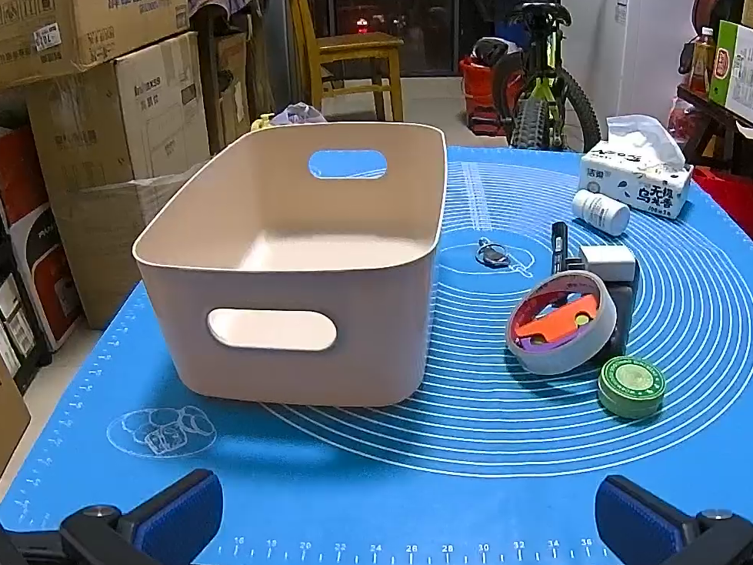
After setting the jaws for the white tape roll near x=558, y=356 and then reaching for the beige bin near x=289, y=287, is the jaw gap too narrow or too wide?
too narrow
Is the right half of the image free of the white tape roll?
no
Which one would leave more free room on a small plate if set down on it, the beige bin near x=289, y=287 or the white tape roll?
the white tape roll
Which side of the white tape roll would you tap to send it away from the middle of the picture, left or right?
left
